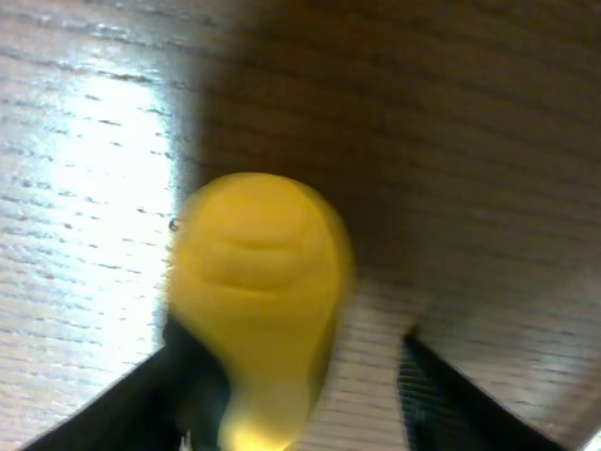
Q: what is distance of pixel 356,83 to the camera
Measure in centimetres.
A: I'd say 6.4 centimetres.
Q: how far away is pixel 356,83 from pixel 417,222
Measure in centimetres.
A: approx 2.9 centimetres
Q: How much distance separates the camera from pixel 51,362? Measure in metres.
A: Close to 0.101 metres.
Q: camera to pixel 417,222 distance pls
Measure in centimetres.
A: Estimated at 7.9 centimetres.
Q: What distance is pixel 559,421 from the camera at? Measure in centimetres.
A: Close to 11.5 centimetres.
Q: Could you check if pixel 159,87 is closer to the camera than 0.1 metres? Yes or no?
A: yes
